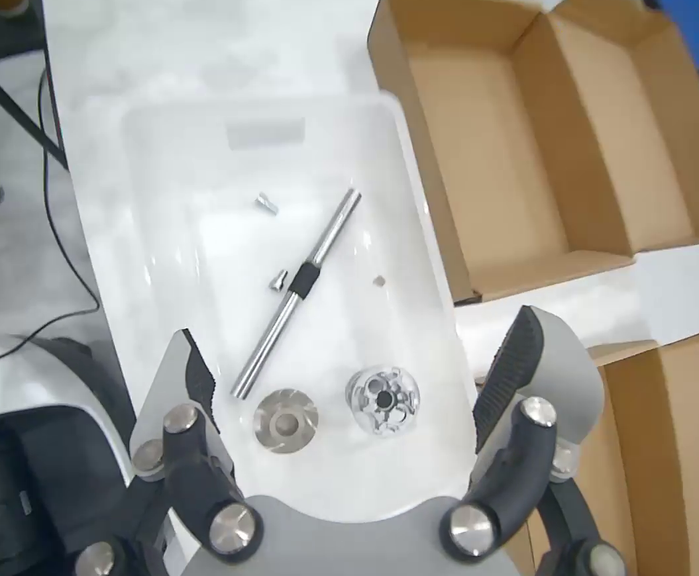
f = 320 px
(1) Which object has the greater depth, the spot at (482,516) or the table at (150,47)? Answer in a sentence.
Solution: Looking at the spot at (482,516) and the table at (150,47), the one further back is the table at (150,47).
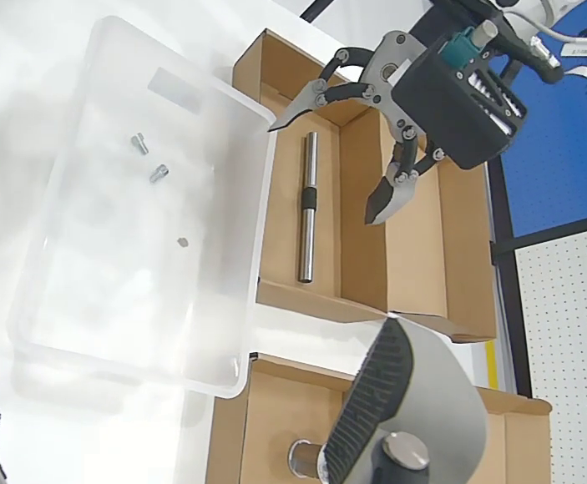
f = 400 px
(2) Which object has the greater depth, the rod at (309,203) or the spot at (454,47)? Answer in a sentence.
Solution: Looking at the rod at (309,203) and the spot at (454,47), the one further back is the rod at (309,203).
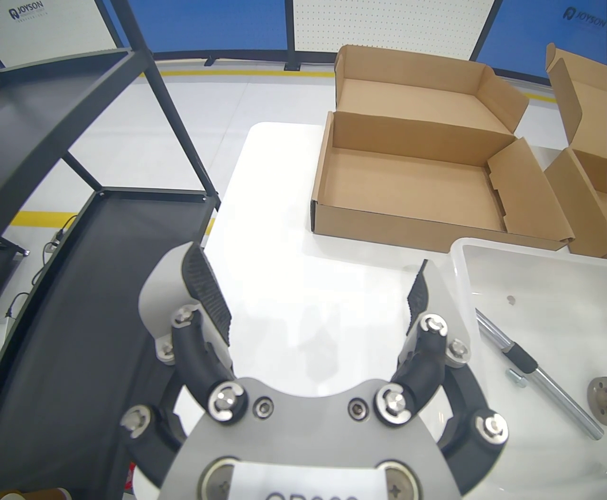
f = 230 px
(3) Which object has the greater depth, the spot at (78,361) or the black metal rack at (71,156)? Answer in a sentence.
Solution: Looking at the spot at (78,361) and the black metal rack at (71,156), the one further back is the black metal rack at (71,156).
